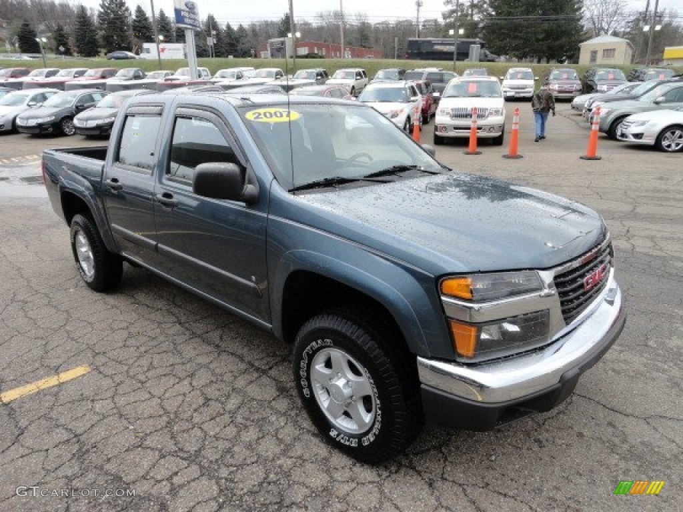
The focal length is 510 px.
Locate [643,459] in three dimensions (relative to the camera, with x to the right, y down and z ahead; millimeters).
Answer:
(1554, 1049, 2607)

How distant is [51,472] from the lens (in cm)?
261

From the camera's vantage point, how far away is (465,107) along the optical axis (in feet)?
43.8

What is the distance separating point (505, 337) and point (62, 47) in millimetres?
90251

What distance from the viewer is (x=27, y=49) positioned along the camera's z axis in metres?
74.2

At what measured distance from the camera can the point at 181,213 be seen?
3.44 m

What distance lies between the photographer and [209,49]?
226 feet

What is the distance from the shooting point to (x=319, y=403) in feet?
9.06

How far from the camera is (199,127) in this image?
342 centimetres

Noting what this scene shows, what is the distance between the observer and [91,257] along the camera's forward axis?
486 centimetres

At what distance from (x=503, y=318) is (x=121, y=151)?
3.46 m

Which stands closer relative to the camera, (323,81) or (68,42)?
(323,81)

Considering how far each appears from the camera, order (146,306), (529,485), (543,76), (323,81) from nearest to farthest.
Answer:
1. (529,485)
2. (146,306)
3. (323,81)
4. (543,76)

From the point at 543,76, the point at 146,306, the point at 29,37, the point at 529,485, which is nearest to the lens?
the point at 529,485

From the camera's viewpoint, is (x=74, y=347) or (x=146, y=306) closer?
(x=74, y=347)

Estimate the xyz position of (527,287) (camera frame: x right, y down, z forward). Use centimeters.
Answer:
(81, 14, 220)

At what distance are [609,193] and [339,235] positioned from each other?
744cm

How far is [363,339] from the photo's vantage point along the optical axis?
2.40 metres

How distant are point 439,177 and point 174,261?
6.52 feet

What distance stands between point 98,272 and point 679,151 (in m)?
13.3

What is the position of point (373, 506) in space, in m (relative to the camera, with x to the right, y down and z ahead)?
(0.15, 1.17, 2.36)

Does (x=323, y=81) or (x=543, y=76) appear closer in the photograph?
(x=323, y=81)

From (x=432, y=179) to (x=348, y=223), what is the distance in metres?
1.09
